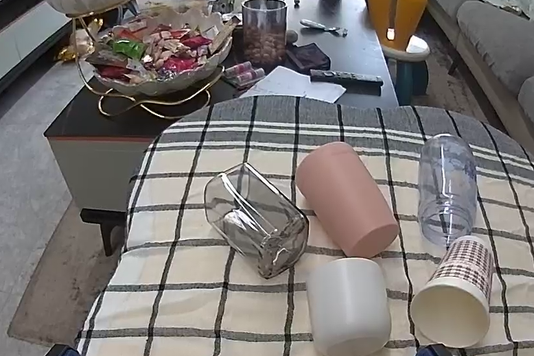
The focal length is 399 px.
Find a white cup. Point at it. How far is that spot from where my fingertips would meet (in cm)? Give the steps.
Where the fingertips would meet: pixel (248, 338), depth ≈ 13.1 cm
White cup: pixel (350, 316), depth ≈ 29.4 cm
Forward = object depth - fingertip depth = 29.4 - 13.1 = 16.3 cm
Right of the fingertips ≈ 7.8 cm
Down from the fingertips ≈ 2.7 cm
Total distance = sqrt(forward^2 + right^2 + down^2) = sqrt(16.3^2 + 7.8^2 + 2.7^2) = 18.3 cm
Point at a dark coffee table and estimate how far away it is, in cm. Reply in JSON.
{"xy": [336, 52], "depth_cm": 89.1}
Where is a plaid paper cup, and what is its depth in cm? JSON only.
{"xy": [456, 291], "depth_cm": 29.0}
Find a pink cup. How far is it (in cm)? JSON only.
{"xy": [347, 196], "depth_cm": 36.9}
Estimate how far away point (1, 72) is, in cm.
143.6
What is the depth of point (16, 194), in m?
1.198
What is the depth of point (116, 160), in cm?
72.8
